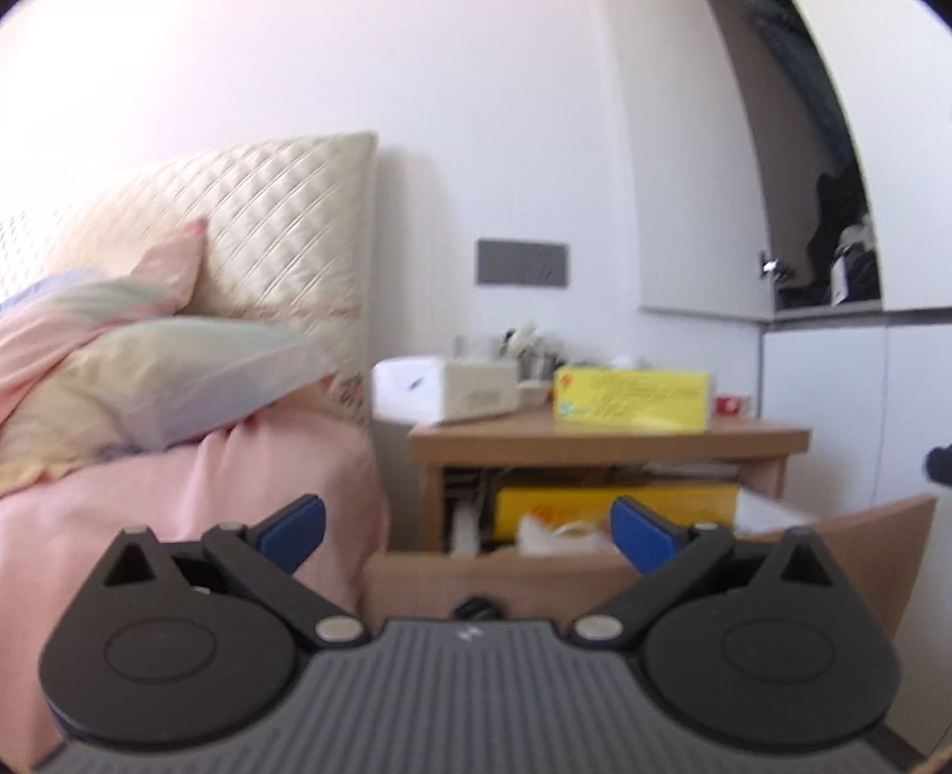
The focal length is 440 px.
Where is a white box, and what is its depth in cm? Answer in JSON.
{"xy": [469, 390], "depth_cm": 41.0}
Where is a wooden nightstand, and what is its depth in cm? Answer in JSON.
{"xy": [606, 444], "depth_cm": 35.0}
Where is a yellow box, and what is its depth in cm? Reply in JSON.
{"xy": [633, 395], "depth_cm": 39.6}
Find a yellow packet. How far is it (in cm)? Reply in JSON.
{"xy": [575, 500], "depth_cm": 38.8}
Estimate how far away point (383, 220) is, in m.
0.766
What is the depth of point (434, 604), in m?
0.172
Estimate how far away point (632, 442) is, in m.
0.351
